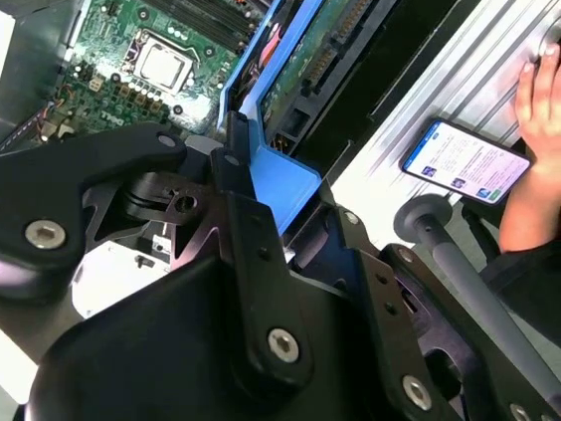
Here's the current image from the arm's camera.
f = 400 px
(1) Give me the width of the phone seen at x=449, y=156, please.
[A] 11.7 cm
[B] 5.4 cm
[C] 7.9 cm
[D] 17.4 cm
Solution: C
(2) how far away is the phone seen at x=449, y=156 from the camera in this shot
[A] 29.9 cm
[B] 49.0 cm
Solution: B
